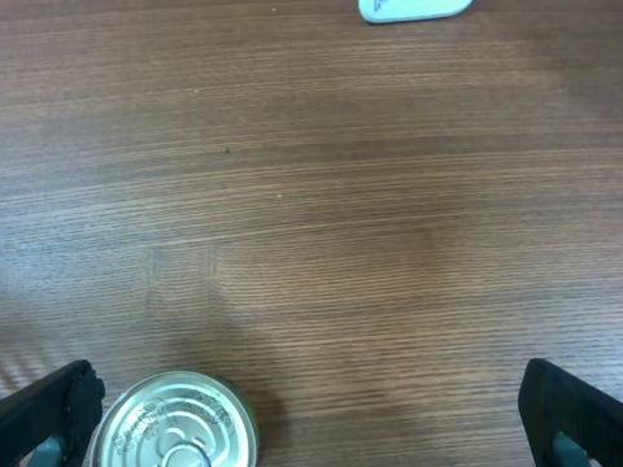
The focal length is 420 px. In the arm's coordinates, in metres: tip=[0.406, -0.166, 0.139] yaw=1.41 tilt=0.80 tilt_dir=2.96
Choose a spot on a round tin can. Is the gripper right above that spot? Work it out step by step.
Round tin can: at (175, 423)
Where the gripper would land: (299, 382)
Offset right in the picture ≈ -0.059 m
Offset up in the picture ≈ -0.019 m
Picture right, in the arm's axes = (cos(yaw), sin(yaw)) = (cos(1.41), sin(1.41)) = (0.160, 0.987)
Picture up, in the arm's axes = (-sin(yaw), cos(yaw)) = (-0.987, 0.160)
Move = offset right × picture right + offset up × picture up = -0.059 × (0.160, 0.987) + (-0.019) × (-0.987, 0.160) = (0.009, -0.061) m
Goal = tip + move = (0.406, -0.166) + (0.009, -0.061) = (0.415, -0.227) m
Distance to move = √(0.009² + (-0.061)²) = 0.062 m
Lined up (within 0.02 m)? 0.062 ≥ 0.02, so no
